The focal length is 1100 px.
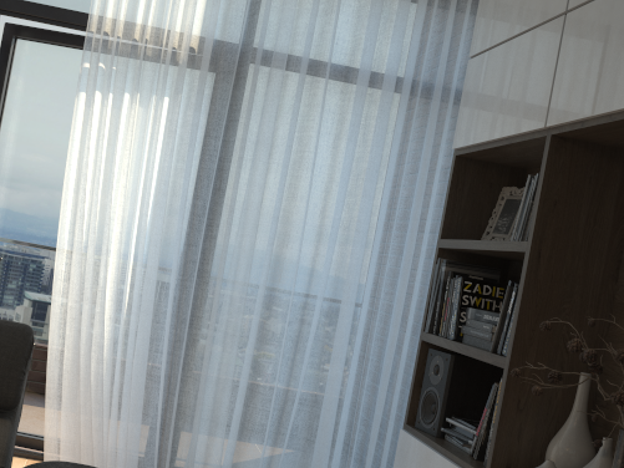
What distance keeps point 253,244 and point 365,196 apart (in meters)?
0.55

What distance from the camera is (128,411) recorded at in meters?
4.69

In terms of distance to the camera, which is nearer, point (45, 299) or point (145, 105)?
point (145, 105)

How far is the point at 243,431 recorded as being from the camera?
491 centimetres

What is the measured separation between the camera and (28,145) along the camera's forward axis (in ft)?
16.9

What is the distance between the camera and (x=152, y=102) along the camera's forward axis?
4891mm

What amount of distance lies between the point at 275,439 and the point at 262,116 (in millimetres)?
1444

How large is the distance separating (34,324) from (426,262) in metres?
1.86

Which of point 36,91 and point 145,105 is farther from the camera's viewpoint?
point 36,91

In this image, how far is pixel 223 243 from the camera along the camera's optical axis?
4859 millimetres

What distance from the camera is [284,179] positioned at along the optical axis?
4.94 meters

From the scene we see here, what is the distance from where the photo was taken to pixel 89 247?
15.2 ft

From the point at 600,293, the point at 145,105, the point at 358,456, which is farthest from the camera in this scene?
the point at 358,456

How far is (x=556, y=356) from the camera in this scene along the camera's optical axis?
3.73 metres

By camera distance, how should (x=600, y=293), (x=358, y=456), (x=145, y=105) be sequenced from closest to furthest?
(x=600, y=293) → (x=145, y=105) → (x=358, y=456)

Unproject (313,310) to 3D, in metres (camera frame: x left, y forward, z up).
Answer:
(0.00, 4.94, -0.34)

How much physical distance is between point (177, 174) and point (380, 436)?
1520mm

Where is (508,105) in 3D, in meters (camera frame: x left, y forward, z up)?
(-0.71, 4.13, 0.47)

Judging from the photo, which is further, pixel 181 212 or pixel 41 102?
pixel 41 102

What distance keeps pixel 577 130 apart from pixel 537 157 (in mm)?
786

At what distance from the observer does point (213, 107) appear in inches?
191

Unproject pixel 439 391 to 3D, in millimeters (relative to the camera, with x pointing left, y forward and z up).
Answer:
(-502, 4479, -629)

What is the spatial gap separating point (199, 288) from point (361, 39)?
1.33 metres
